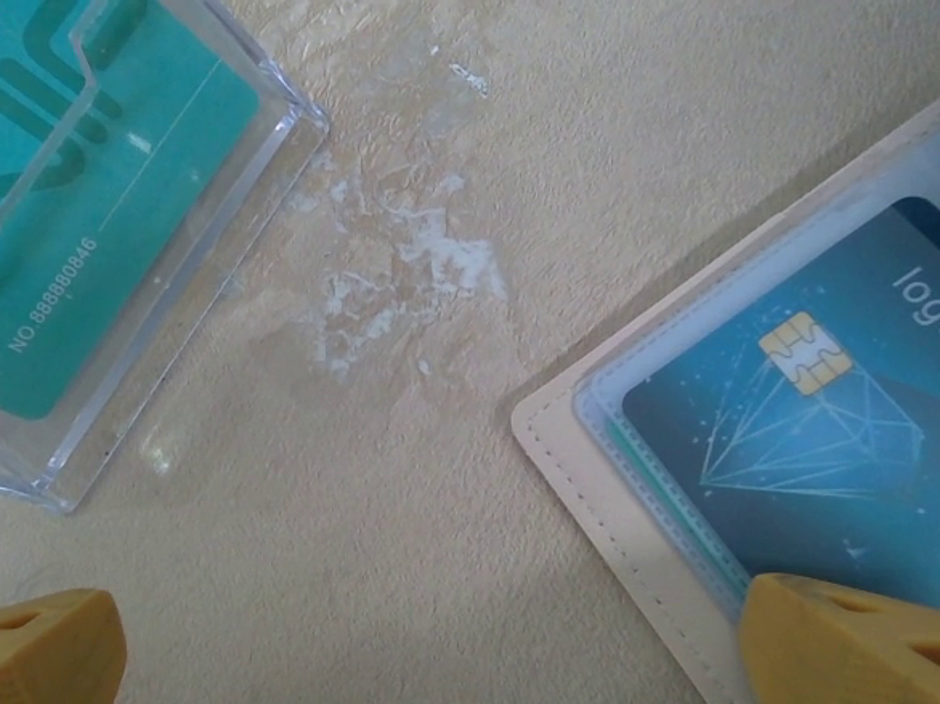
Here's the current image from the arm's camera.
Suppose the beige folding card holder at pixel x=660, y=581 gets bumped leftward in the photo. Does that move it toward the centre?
yes
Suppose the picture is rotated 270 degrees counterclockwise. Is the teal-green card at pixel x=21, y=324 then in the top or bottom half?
top
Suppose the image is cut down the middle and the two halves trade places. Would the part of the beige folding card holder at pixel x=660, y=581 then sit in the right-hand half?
no
